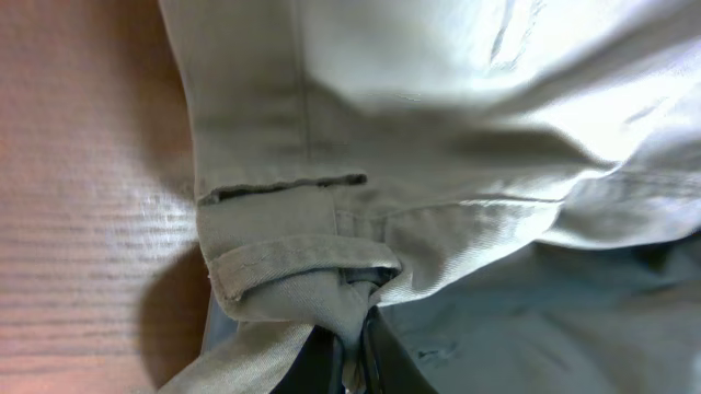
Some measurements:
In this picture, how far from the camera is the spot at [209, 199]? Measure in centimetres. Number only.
11.8
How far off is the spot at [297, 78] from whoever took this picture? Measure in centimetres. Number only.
11.5
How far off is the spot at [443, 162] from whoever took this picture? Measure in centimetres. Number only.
13.7
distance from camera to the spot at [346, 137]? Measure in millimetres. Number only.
128
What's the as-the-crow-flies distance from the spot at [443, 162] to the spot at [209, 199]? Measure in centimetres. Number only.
8.6
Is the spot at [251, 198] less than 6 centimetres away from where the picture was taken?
no
